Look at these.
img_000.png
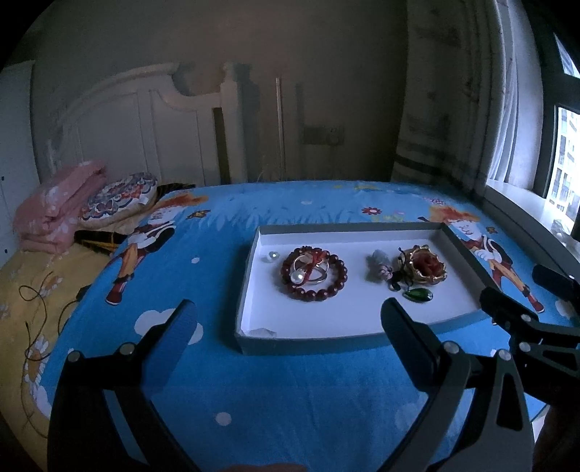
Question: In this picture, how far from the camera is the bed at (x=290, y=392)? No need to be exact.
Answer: It's about 15 centimeters away.

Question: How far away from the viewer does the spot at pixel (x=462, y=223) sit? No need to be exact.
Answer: Estimated at 36 centimeters.

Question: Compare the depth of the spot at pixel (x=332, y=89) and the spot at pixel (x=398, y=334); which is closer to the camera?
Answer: the spot at pixel (x=398, y=334)

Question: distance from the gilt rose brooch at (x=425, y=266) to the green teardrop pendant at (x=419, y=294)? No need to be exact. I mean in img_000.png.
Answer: Around 4 centimeters, point to point.

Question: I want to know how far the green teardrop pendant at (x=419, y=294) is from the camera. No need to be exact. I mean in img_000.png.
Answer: That's 22 centimeters.

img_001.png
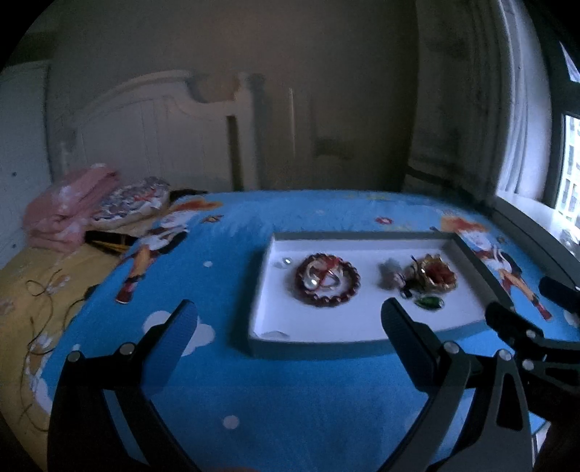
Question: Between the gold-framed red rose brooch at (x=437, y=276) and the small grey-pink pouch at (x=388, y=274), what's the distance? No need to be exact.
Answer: The distance is about 6 centimeters.

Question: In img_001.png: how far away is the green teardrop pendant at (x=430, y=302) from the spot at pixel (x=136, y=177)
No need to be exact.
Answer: About 132 centimeters.

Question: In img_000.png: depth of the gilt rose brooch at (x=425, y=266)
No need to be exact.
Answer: The depth is 23 centimeters.

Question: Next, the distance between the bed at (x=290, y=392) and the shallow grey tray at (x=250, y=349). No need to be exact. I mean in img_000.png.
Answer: It's about 5 centimeters.

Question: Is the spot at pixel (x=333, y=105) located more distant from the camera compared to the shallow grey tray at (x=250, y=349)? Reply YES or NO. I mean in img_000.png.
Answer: YES.

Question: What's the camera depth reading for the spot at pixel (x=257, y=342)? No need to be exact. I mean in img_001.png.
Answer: Around 16 centimeters.

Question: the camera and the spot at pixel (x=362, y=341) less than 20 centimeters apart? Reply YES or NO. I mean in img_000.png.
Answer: YES.

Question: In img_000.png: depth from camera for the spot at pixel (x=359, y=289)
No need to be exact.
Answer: Approximately 24 centimeters.

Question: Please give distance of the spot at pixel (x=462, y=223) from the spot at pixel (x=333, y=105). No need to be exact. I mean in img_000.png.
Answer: I'd say 72 centimeters.

